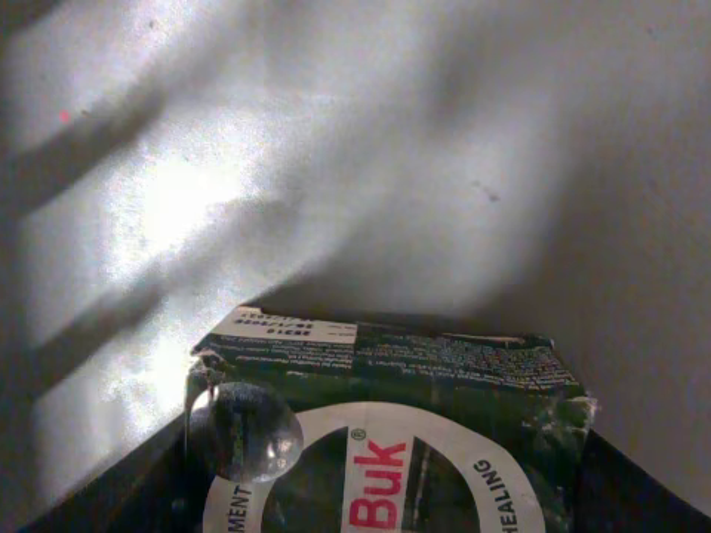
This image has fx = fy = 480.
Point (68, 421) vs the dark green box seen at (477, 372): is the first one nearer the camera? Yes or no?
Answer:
No
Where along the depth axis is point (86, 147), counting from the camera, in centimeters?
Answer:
Approximately 9.8 centimeters
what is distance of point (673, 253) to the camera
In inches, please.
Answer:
Approximately 3.8 inches
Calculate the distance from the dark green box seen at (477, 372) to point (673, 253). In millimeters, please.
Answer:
Approximately 51 millimeters
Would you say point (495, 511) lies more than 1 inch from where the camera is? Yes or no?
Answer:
Yes
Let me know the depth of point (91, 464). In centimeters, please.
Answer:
Approximately 11.2 centimeters
